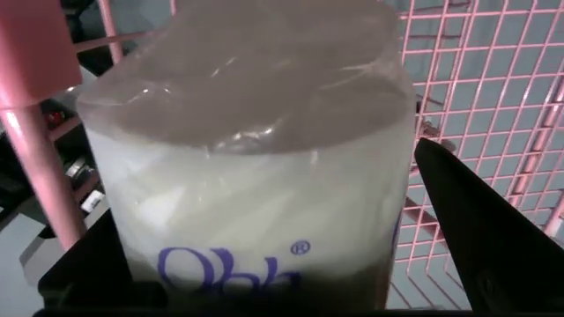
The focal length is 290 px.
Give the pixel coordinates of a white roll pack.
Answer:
[263,167]

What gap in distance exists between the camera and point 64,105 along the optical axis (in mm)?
564

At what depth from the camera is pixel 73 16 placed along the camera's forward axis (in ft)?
1.934
